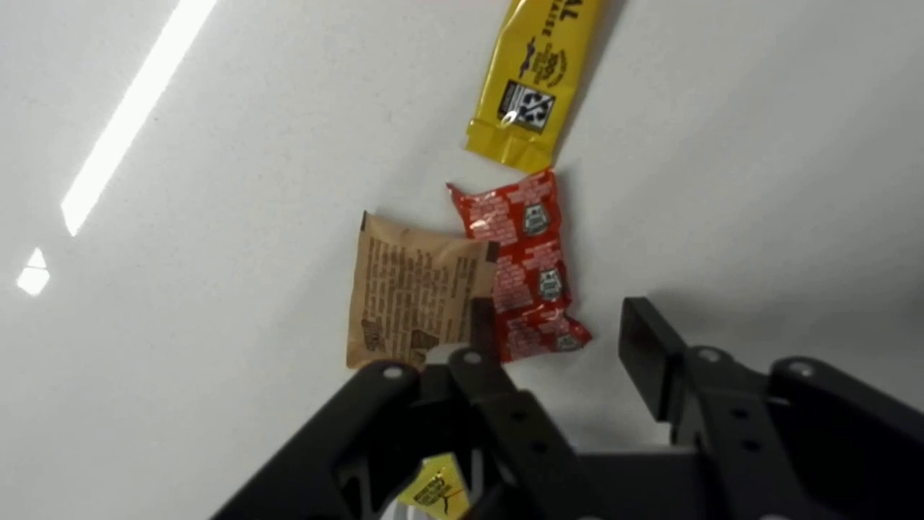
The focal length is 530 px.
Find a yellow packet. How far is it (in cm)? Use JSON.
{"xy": [546, 31], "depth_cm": 15.5}
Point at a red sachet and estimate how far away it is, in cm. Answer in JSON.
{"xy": [511, 215], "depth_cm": 17.0}
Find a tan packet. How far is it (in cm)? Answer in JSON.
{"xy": [424, 269], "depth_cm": 17.6}
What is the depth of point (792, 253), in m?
0.174
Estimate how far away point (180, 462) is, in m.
0.227
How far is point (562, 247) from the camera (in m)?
0.181
